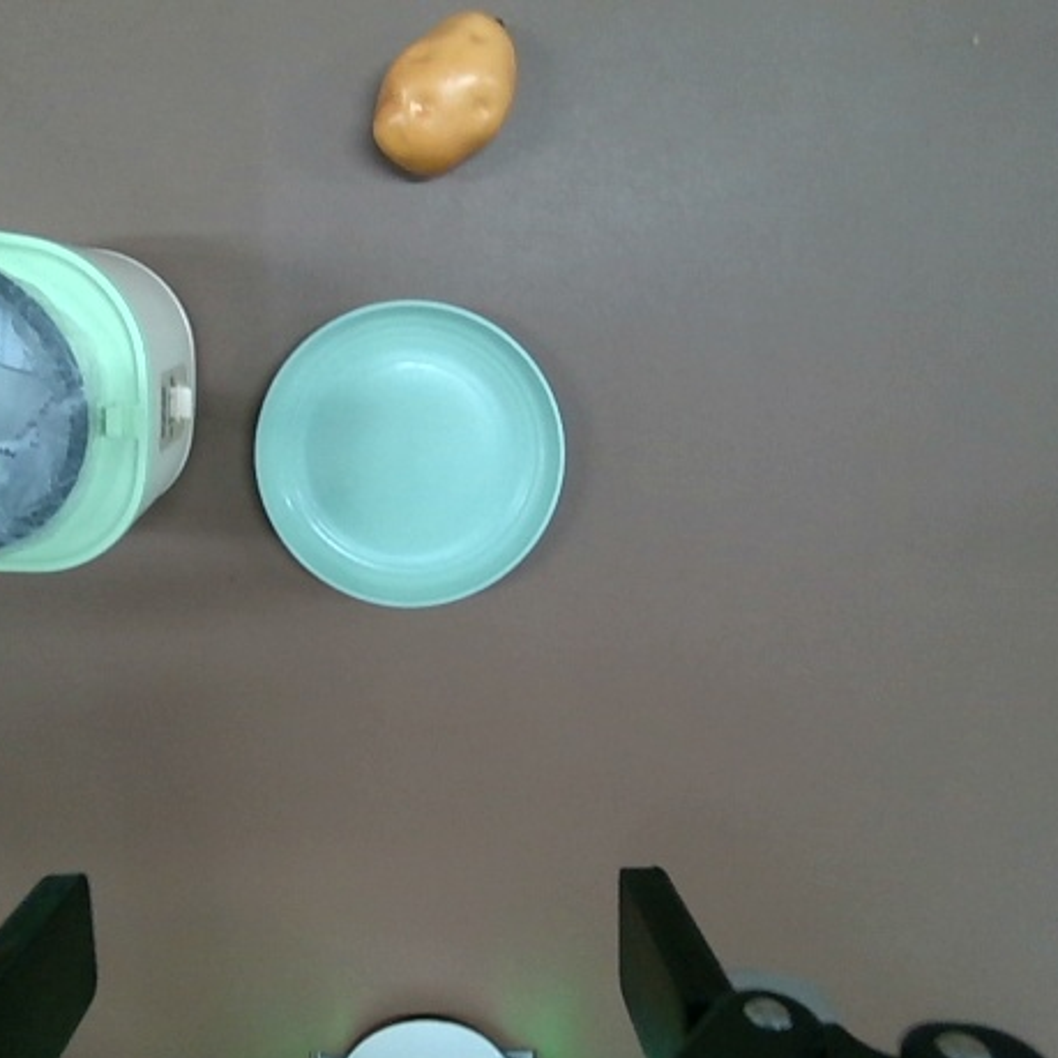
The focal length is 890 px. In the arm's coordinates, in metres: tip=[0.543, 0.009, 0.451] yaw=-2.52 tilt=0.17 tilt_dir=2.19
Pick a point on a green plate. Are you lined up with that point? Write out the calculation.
Green plate: at (406, 432)
Where the gripper would land: (408, 437)
Gap right in the image: about -0.001 m
Gap up in the image: about 0.004 m
Image right, in the arm's axes = (cos(yaw), sin(yaw)) = (cos(-2.52), sin(-2.52)) = (-0.813, -0.582)
Image up, in the arm's axes = (-sin(yaw), cos(yaw)) = (0.582, -0.813)
Move = gap right * image right + gap up * image up = -0.001 * (-0.813, -0.582) + 0.004 * (0.582, -0.813) = (0.003, -0.003) m
New position = tip + move = (0.543, 0.009) + (0.003, -0.003) = (0.546, 0.006) m
Length of the move = sqrt(0.003^2 + (-0.003)^2) = 0.004 m
Lined up (within 0.02 m)? 0.004 < 0.02, so yes
